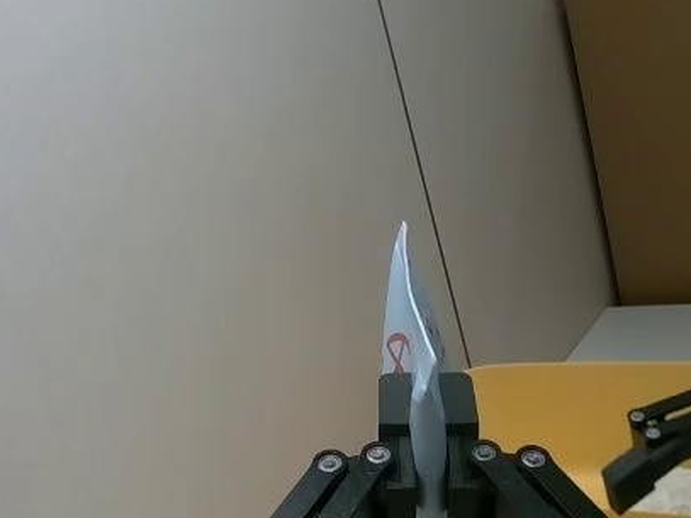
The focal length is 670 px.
Question: Distance of the spot at pixel (x=393, y=500) from the lens? Tell me briefly.
Answer: About 15.7 centimetres from the camera.

Question: Please give distance of the spot at pixel (x=350, y=342) from the spot at pixel (x=467, y=357). Tell me briefly.
Answer: ~19.1 centimetres

Question: Tell which is farther away: the spot at pixel (x=690, y=476) or the spot at pixel (x=464, y=270). Answer in a sentence.
Answer: That would be the spot at pixel (x=464, y=270).

Question: I want to know how far the spot at pixel (x=53, y=146) is from the spot at pixel (x=393, y=500). Answer in a sentence.
Answer: My estimate is 30.6 centimetres.

